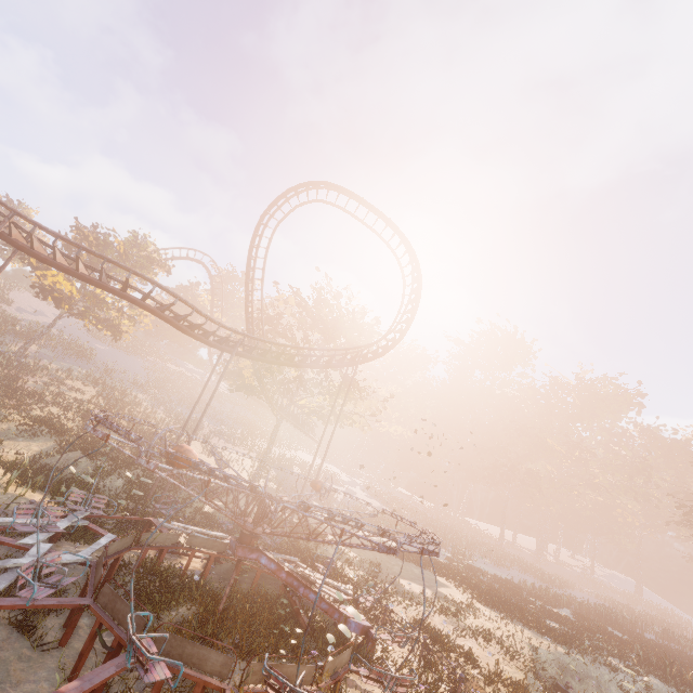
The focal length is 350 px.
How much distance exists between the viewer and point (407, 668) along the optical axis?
1034cm

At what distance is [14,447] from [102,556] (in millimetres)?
15335

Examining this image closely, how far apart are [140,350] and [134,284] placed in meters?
34.8

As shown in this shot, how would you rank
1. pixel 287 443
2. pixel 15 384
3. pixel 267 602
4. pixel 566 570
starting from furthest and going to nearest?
pixel 566 570
pixel 287 443
pixel 15 384
pixel 267 602

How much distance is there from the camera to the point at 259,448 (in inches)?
1710

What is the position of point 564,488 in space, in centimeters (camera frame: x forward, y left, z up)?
(5450, -3432, -2240)

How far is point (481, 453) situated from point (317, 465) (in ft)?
94.2

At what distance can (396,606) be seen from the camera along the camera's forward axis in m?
15.8

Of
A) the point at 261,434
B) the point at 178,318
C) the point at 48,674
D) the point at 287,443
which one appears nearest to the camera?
the point at 48,674

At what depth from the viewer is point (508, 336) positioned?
223ft

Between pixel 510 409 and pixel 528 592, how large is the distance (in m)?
36.6

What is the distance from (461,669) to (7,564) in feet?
45.4

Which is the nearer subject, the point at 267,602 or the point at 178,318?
the point at 267,602

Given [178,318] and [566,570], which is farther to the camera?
[566,570]

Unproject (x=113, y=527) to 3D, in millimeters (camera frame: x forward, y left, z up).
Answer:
(13250, 8923, -6936)

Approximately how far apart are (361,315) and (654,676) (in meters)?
31.0

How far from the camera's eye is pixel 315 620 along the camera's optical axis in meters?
10.9

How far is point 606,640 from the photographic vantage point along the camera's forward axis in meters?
22.2

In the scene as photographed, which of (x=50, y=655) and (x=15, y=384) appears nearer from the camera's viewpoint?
(x=50, y=655)

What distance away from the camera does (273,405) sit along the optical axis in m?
30.9

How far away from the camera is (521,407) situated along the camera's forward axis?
62844mm

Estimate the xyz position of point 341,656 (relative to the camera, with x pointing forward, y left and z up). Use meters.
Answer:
(7.86, 0.11, -7.04)

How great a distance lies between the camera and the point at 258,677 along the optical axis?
6379 mm
